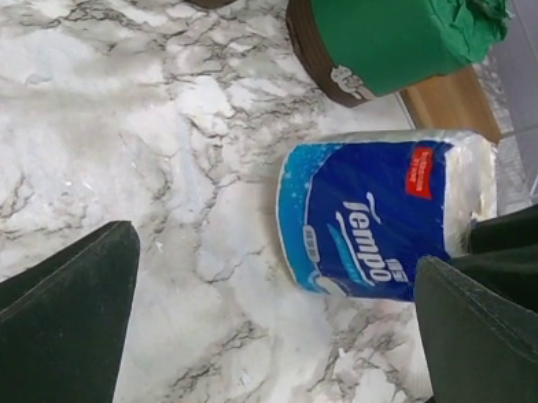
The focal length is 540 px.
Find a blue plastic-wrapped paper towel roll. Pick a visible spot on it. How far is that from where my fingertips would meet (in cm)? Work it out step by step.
Where the fingertips would meet: pixel (270, 270), depth ≈ 14.9 cm
Blue plastic-wrapped paper towel roll: pixel (369, 202), depth ≈ 30.3 cm
Ahead = object depth − fingertip depth = 30.3 − 14.9 = 15.4 cm
Right of the fingertips ≈ 4.9 cm
Down from the fingertips ≈ -1.9 cm
Straight-line distance = √(ahead² + right² + down²) = √(15.4² + 4.9² + (-1.9)²) = 16.3 cm
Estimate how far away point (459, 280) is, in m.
0.122
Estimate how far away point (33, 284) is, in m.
0.104
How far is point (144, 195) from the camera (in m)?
0.292
